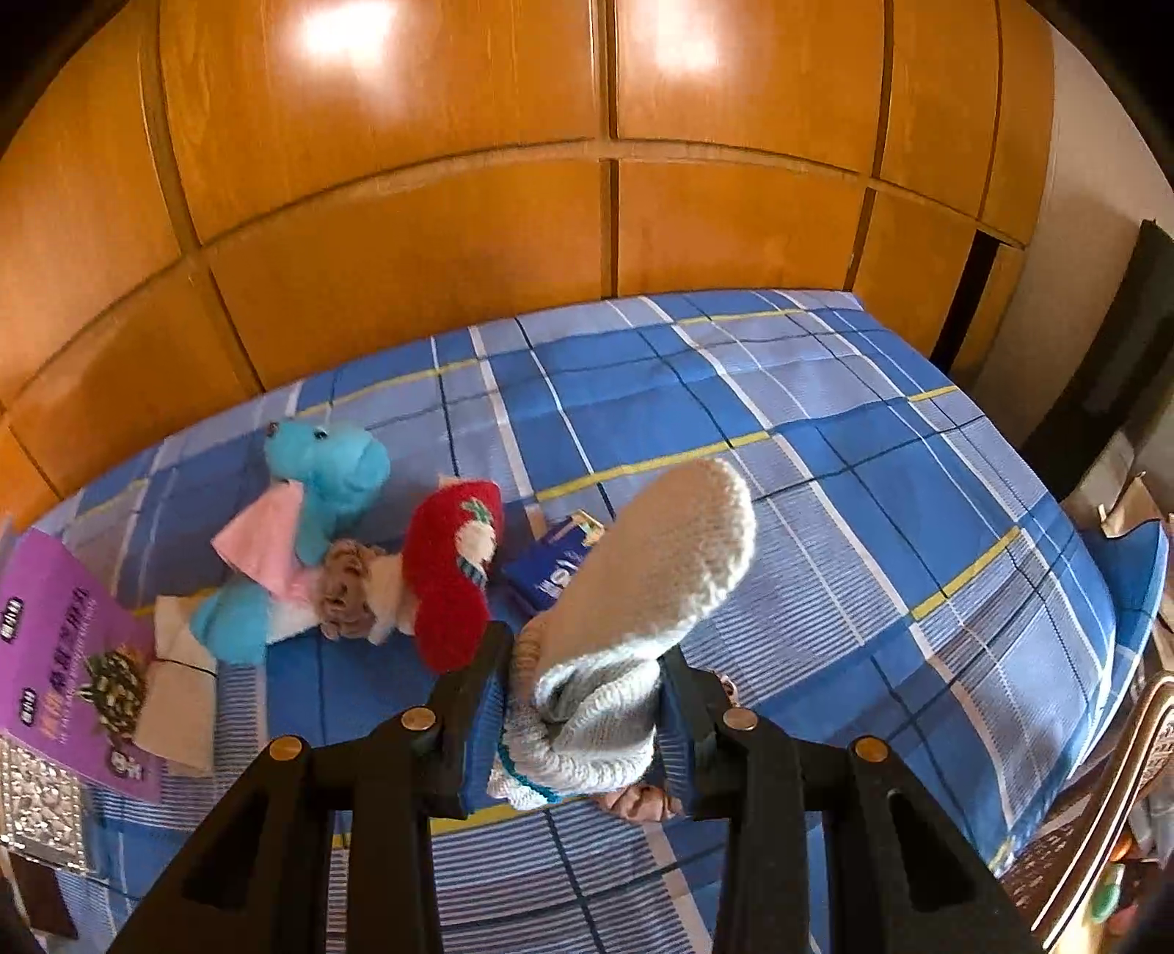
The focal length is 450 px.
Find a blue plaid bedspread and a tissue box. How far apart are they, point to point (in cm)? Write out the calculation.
Blue plaid bedspread: pixel (923, 601), depth: about 19.6 cm
Tissue box: pixel (536, 577), depth: about 19.6 cm
Offset across the image: about 21.5 cm
Depth offset = 19.6 - 19.6 = 0.0 cm
Straight-line distance = sqrt(offset across the image^2 + depth offset^2) = sqrt(21.5^2 + 0.0^2) = 21.5 cm
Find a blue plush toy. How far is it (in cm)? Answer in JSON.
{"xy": [340, 465], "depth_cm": 20.9}
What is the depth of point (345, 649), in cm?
19.8
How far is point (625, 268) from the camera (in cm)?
41.0
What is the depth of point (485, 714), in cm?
8.3
